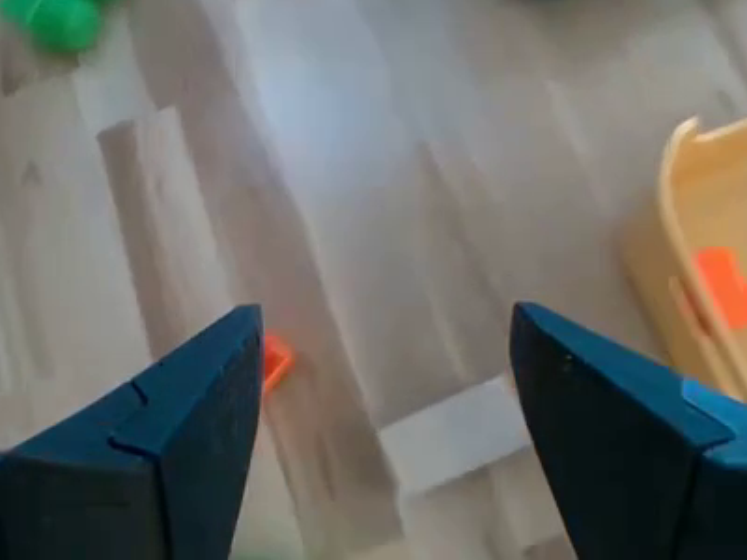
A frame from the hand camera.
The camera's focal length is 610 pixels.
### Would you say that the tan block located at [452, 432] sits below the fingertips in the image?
Yes

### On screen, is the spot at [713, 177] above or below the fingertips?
Above

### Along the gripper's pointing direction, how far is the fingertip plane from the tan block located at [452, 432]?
Around 4.4 in

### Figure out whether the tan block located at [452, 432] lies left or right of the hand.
Right

